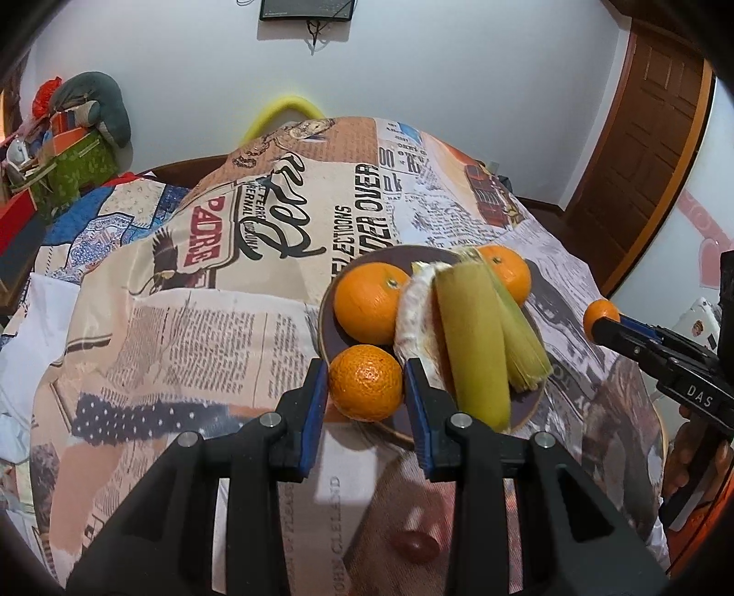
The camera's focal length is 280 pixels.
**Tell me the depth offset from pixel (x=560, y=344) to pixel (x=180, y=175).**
422 millimeters

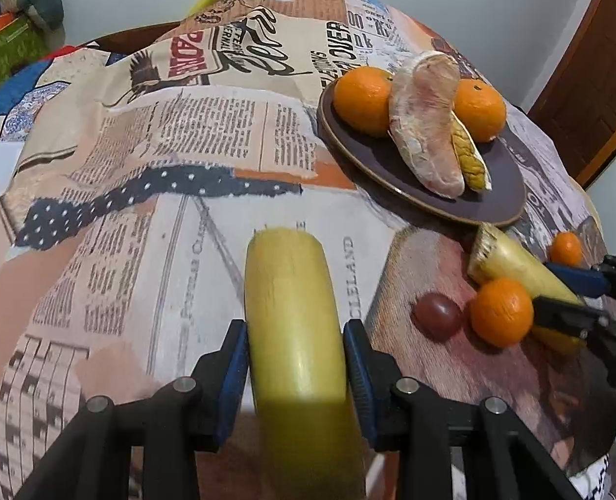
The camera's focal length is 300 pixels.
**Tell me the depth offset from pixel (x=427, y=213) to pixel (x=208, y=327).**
-71 millimeters

